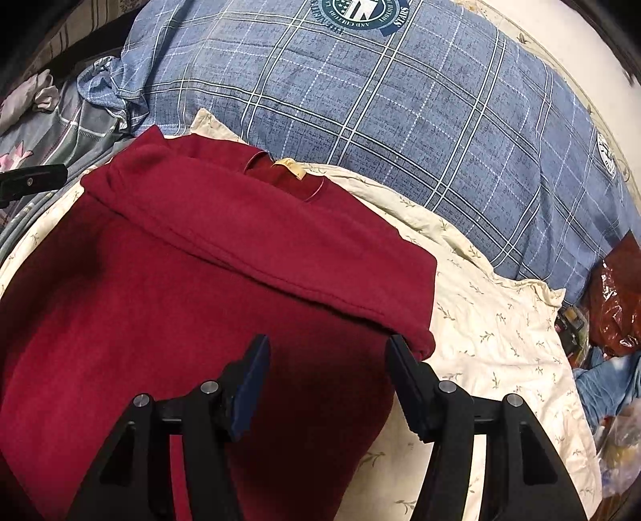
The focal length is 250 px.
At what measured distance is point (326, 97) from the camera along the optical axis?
0.280 m

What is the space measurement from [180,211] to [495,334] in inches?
13.95

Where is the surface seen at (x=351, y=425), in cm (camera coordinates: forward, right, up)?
(12.8, 1.6, -9.1)

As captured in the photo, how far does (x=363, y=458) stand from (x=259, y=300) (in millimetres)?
130

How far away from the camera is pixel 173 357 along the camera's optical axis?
0.124 m

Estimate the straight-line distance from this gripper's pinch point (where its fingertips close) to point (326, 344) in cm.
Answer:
3.4

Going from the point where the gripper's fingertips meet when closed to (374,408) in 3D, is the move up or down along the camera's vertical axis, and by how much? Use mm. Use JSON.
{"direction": "down", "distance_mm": 49}

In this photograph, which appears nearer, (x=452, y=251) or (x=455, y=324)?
(x=455, y=324)

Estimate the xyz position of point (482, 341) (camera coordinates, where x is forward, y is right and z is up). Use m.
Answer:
(0.228, 0.176, -0.074)

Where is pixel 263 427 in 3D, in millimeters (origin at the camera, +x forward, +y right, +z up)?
(114, -34, -84)

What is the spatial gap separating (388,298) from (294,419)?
0.108m

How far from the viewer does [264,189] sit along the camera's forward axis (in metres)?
0.232

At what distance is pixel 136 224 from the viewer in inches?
6.51

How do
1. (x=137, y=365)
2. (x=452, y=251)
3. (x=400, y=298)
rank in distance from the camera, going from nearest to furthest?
(x=137, y=365) → (x=400, y=298) → (x=452, y=251)

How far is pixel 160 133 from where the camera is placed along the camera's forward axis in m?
0.229

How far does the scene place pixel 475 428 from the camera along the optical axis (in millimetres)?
61

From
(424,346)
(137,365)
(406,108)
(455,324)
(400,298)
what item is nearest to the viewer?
(137,365)

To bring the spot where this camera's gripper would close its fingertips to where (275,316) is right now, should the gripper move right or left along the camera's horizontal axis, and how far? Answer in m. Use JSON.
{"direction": "left", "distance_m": 0.035}

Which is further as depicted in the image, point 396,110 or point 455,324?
point 396,110

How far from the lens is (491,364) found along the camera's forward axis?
8.05 inches

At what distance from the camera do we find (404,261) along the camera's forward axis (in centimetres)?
23.6

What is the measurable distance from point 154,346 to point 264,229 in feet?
0.408

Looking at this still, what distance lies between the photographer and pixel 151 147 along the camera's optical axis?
0.195 meters

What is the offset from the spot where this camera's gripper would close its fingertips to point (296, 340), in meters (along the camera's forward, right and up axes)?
(0.029, -0.020, -0.007)

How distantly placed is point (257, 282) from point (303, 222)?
0.249 ft

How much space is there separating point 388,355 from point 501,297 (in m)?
0.287

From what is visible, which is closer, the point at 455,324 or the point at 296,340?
the point at 296,340
